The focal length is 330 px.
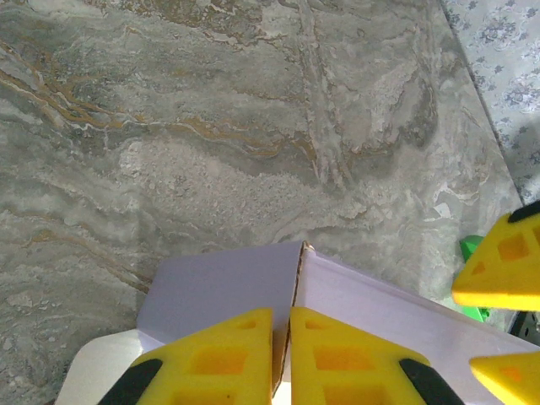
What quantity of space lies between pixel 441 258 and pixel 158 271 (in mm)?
329

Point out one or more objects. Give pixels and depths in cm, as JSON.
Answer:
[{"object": "paper box", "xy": [220, 283], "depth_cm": 13.0}]

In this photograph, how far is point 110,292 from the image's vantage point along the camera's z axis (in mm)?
193

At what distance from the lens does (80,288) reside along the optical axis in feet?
0.606

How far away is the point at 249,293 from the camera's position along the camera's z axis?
0.363 feet

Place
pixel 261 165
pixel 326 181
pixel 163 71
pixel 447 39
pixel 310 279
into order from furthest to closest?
pixel 447 39
pixel 326 181
pixel 261 165
pixel 163 71
pixel 310 279

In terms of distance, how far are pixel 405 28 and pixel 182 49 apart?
1.080 ft

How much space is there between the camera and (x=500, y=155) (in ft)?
1.765

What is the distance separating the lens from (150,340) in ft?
0.552

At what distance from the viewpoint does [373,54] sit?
1.253 ft

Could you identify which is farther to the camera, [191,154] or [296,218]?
[296,218]

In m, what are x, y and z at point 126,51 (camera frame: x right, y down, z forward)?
(-0.100, -0.102, 0.222)

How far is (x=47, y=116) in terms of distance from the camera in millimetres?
190

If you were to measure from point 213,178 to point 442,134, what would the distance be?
1.129ft

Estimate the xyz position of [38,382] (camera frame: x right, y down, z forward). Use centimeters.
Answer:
(-12.1, 9.2, 16.8)

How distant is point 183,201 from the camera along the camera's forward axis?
227mm

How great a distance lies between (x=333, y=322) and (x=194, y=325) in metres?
0.073

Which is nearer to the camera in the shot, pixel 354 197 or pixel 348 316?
pixel 348 316
